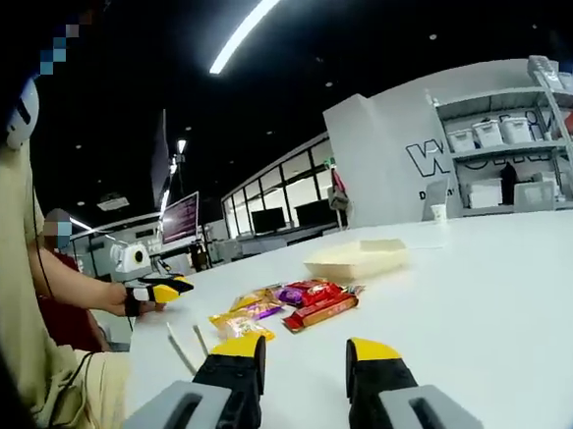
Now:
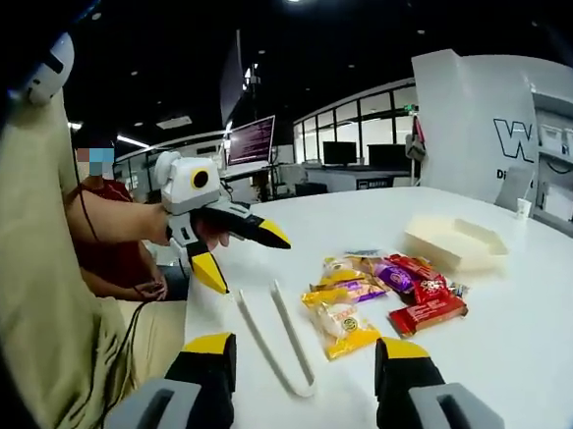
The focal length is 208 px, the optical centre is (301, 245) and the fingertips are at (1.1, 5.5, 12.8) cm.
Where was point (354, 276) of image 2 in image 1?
[253, 300]
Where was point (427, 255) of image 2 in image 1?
[325, 275]
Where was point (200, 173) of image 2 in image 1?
[137, 252]
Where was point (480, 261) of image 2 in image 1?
[376, 263]
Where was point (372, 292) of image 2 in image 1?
[269, 308]
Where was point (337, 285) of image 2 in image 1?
[240, 309]
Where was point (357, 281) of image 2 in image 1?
[255, 303]
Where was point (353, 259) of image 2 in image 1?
[258, 292]
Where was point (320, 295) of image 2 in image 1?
[224, 316]
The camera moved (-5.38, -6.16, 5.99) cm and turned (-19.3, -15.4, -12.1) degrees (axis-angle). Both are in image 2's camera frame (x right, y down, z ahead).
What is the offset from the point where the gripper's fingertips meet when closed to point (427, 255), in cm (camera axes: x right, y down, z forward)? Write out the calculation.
Match in image 1: (325, 275)
Lens distortion: too large to triangulate
Estimated depth ≈ 27.5 cm
Right of the camera ≈ 19.1 cm
Down from the camera ≈ 1.6 cm
Offset = (right, down, depth) − fingertips = (19.1, 1.6, 27.5) − (1.1, 5.5, 12.8) = (18.0, -3.9, 14.7) cm
Would closing now pinch that exact spot? no
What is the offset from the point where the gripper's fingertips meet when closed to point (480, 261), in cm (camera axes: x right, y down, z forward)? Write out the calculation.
Match in image 1: (376, 263)
Lens distortion: too large to triangulate
Estimated depth ≈ 21.4 cm
Right of the camera ≈ 25.5 cm
Down from the camera ≈ 2.4 cm
Offset = (right, down, depth) − fingertips = (25.5, 2.4, 21.4) − (1.1, 5.5, 12.8) = (24.4, -3.1, 8.6) cm
Would closing now pinch that exact spot? no
